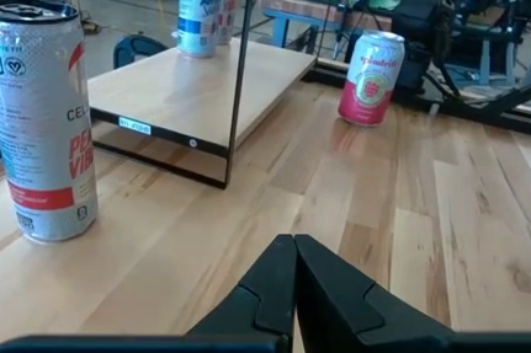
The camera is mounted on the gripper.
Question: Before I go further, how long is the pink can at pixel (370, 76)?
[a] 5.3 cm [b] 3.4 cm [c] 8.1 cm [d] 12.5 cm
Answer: d

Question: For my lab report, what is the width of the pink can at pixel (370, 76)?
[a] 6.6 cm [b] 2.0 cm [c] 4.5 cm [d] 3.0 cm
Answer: a

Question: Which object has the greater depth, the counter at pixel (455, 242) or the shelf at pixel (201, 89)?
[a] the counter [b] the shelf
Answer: b

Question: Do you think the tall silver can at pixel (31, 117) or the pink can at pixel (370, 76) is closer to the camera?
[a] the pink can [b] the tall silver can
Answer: b

